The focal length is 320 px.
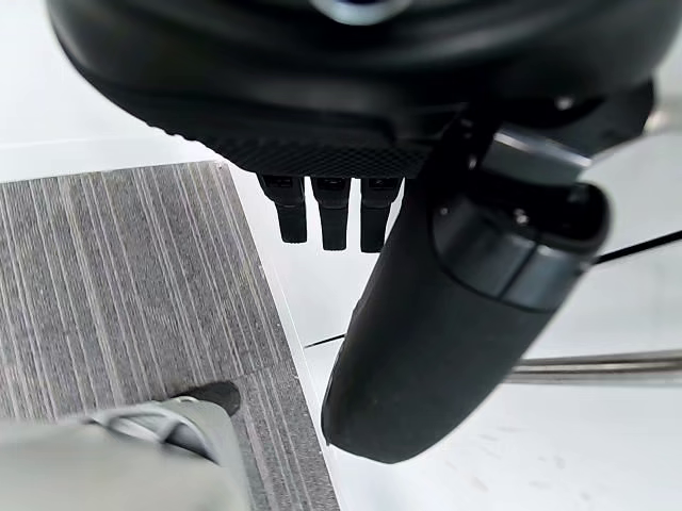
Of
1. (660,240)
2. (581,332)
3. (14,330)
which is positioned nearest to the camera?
(660,240)

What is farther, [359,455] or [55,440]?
[55,440]

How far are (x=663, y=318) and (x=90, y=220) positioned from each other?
0.771 metres

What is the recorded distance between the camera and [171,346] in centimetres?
58.1

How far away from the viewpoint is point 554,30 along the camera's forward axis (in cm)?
3.6

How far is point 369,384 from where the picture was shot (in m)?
0.066

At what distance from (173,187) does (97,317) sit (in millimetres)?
281

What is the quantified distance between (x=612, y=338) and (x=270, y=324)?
600 millimetres

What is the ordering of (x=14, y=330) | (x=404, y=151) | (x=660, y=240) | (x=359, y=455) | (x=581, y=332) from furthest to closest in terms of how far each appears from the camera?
(x=14, y=330), (x=581, y=332), (x=660, y=240), (x=359, y=455), (x=404, y=151)

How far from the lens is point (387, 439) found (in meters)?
0.076

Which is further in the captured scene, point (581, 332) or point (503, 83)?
point (581, 332)

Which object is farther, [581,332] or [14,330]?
[14,330]

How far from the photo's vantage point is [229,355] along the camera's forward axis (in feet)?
2.007

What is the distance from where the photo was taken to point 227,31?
0.038 meters

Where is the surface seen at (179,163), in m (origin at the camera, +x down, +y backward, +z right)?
(-0.222, -0.661, -0.367)

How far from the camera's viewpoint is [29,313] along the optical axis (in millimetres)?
519

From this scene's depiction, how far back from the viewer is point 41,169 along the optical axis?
54.1 cm

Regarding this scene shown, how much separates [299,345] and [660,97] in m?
0.579

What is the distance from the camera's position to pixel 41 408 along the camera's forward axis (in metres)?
0.495

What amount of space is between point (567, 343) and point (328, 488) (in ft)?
2.052

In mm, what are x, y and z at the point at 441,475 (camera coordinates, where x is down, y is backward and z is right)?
(171, -265, 71)

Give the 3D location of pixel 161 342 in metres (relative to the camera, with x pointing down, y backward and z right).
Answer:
(0.131, -0.577, -0.354)

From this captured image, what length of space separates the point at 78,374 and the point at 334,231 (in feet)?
2.013
